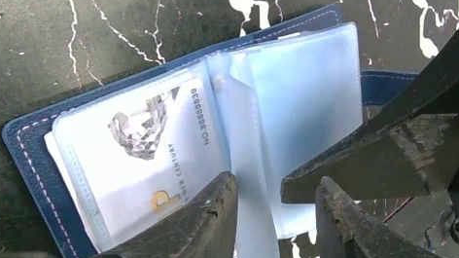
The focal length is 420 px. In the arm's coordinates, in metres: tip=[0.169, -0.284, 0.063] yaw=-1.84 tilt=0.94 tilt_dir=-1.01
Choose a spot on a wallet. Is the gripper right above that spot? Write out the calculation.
Wallet: at (238, 109)
Spot straight below the gripper: (213, 158)
Offset right in the image: about 0.009 m
Offset up in the image: about 0.021 m
Image right, in the arm's axes = (cos(yaw), sin(yaw)) = (cos(-1.84), sin(-1.84)) = (-0.266, -0.964)
Image up, in the arm's axes = (-sin(yaw), cos(yaw)) = (0.964, -0.266)
Move = offset right * image right + offset up * image up = 0.009 * (-0.266, -0.964) + 0.021 * (0.964, -0.266) = (0.018, -0.014) m
New position = tip + move = (0.169, -0.284) + (0.018, -0.014) = (0.187, -0.298) m
Distance to move = sqrt(0.018^2 + (-0.014)^2) = 0.023 m
Lined up (within 0.02 m)? 0.023 >= 0.02, so no
